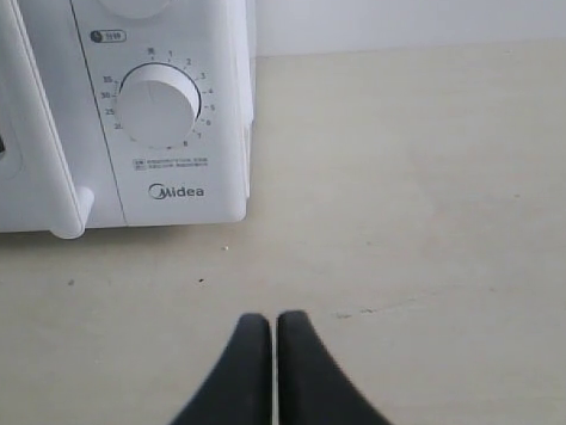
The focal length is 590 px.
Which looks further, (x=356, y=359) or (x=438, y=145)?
(x=438, y=145)

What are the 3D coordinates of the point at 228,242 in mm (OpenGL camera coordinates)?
(-38, -21, -408)

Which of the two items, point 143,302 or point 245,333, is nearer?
point 245,333

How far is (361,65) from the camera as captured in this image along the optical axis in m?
0.64

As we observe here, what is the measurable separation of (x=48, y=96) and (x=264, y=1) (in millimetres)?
352

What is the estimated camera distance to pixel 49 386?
1.045ft

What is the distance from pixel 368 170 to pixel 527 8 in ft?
1.02

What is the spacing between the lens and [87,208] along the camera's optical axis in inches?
14.40

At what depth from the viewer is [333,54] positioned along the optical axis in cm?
66.1

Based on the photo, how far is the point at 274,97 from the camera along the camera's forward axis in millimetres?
583

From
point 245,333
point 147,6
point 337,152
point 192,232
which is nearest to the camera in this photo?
point 245,333

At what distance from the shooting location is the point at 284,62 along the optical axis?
0.65 meters

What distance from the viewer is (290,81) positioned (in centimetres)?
61.1

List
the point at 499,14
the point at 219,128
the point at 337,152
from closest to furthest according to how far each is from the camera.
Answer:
the point at 219,128, the point at 337,152, the point at 499,14

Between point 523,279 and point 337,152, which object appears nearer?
point 523,279

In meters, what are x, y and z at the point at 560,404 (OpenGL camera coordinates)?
(0.138, -0.095, -0.300)

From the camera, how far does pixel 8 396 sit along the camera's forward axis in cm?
31.4

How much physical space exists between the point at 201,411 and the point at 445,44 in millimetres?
648

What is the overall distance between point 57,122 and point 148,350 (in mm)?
142

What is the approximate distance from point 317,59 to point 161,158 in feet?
1.12

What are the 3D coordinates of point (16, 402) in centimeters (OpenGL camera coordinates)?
(-13.9, -9.9, -31.1)

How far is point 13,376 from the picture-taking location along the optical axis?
32.4cm

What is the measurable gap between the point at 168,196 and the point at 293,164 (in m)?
0.14
